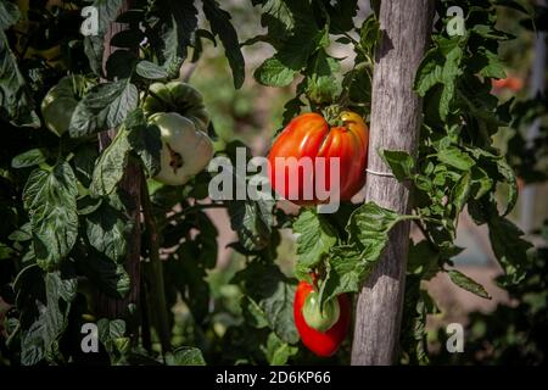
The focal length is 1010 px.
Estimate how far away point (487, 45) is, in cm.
92.6
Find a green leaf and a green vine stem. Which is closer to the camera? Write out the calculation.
Green leaf: pixel (52, 212), depth ~ 87.9 cm
Green vine stem: pixel (156, 273), depth ~ 103.3 cm
Depths: 87.9 < 103.3
Answer: green leaf
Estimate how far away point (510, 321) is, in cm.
131.5
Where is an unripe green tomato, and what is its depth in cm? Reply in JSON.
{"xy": [180, 148], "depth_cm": 93.9}
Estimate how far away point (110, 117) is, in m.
0.857
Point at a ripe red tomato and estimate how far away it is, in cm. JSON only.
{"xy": [317, 146], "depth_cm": 92.3}
